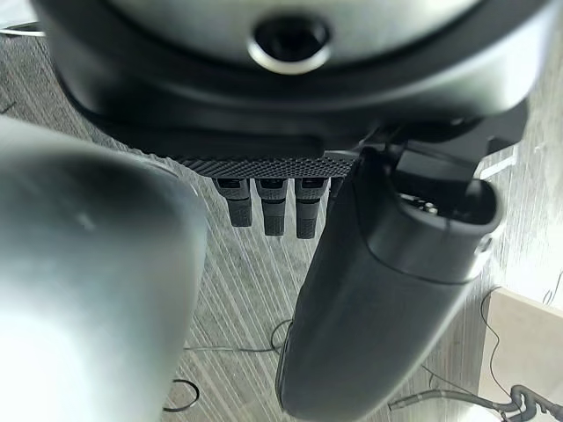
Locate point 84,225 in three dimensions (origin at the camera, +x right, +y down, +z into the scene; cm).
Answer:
(-6.7, 0.1, 8.5)

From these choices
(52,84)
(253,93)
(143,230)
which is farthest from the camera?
(52,84)

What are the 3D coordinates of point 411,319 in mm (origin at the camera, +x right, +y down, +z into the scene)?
(28, 24, 65)

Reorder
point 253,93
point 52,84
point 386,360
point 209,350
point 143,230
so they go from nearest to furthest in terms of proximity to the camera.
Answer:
point 253,93 < point 386,360 < point 143,230 < point 52,84 < point 209,350

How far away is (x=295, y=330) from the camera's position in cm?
8.6

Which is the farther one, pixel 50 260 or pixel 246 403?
pixel 246 403

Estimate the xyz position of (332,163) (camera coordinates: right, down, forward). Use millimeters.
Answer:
(12, -19, 85)

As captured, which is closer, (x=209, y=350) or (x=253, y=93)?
(x=253, y=93)

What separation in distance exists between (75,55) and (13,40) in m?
0.655

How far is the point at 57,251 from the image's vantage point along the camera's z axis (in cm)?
7.7

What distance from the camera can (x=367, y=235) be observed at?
0.059 metres

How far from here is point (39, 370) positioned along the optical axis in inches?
2.70

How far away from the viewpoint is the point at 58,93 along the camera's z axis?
1.602ft

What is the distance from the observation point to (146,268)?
104mm

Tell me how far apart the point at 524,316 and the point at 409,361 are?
5.859 feet

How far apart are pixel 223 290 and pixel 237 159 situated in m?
0.714

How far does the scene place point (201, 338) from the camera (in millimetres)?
741

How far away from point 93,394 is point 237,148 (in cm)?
9.0

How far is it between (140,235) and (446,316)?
4.14 inches

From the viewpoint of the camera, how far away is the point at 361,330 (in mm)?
70

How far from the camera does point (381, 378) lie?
76mm

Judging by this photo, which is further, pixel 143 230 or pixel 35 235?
pixel 143 230

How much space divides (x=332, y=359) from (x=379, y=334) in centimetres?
1.7
